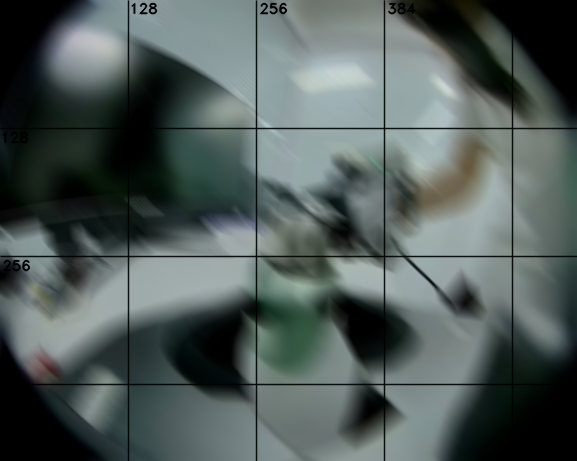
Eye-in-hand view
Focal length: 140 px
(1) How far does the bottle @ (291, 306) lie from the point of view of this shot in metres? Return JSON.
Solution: {"answer_m": 0.063}
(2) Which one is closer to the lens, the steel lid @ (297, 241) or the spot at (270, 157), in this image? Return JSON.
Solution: {"answer": "steel lid @ (297, 241)"}
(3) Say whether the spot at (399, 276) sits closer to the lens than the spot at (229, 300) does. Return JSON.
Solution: {"answer": false}
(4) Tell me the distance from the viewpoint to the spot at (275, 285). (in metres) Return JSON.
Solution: {"answer_m": 0.067}
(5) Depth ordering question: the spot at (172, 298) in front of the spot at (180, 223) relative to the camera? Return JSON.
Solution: {"answer": true}
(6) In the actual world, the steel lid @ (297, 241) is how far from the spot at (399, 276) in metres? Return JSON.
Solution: {"answer_m": 0.912}
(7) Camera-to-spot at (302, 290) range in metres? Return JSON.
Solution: {"answer_m": 0.065}
